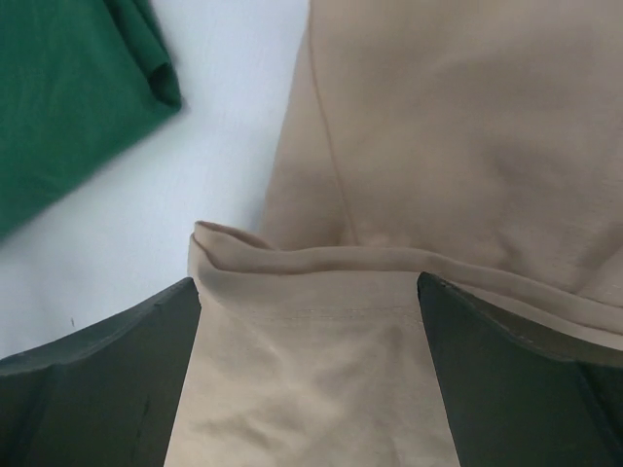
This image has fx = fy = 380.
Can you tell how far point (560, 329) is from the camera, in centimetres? 13.3 cm
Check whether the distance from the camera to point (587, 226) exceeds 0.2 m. No
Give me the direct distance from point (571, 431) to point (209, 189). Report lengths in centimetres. 18.5 cm
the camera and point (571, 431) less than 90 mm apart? Yes
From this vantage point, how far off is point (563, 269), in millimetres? 136 mm
